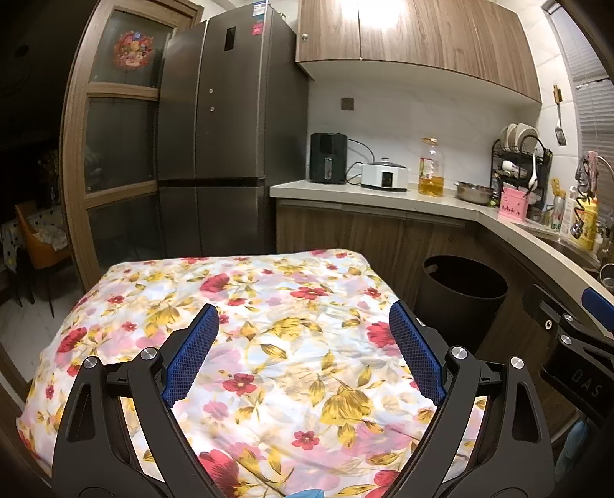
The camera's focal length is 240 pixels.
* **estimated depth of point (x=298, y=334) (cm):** 37.3
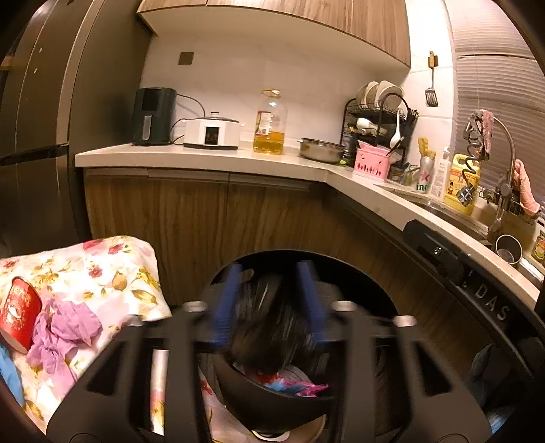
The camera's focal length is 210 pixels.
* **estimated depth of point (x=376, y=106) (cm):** 88.9
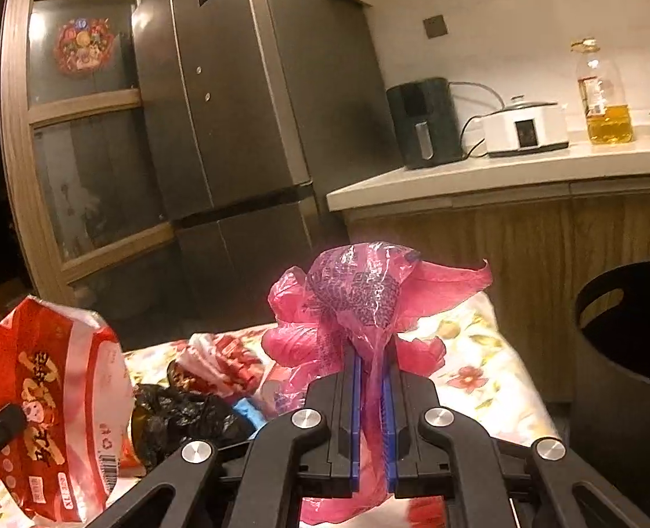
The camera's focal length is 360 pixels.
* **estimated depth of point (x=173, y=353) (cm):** 59.6
